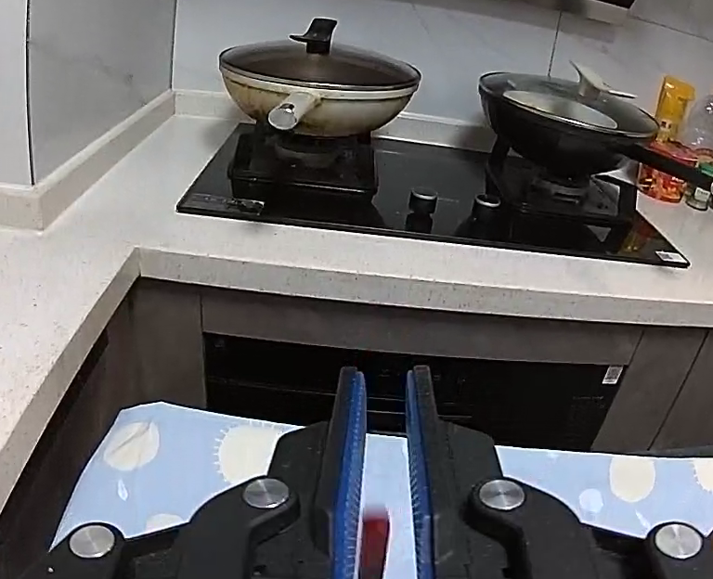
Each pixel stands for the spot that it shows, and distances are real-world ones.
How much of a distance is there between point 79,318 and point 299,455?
0.481 meters

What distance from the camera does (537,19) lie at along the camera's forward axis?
103.4 cm

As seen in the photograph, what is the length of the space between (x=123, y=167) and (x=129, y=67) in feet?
0.590

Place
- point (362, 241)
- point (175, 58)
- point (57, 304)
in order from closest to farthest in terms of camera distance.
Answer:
point (57, 304), point (362, 241), point (175, 58)

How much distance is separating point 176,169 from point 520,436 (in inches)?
26.38

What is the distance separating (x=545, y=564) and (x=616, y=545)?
0.048 feet

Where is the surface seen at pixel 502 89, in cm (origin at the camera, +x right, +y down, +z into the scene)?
(23.5, -32.0, 85.7)

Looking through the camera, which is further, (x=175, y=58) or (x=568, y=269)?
(x=175, y=58)

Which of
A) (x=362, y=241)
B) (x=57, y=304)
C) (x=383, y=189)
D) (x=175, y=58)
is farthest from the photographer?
(x=175, y=58)

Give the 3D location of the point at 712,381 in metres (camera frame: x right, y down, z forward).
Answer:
(0.563, 0.161, 0.778)

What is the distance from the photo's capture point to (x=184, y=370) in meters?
0.753

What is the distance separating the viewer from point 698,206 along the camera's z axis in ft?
3.414

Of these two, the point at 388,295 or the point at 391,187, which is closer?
the point at 388,295

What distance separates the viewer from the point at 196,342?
72.7 centimetres

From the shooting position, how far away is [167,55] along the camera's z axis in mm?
1039

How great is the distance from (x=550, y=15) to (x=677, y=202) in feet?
1.557

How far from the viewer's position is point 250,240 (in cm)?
69.0

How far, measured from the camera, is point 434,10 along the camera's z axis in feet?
3.385

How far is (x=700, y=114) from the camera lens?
107.8 cm

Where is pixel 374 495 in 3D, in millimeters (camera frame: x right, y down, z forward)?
(13, 166, 439)

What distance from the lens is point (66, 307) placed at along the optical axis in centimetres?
51.5

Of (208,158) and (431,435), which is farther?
(208,158)

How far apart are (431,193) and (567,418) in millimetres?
393
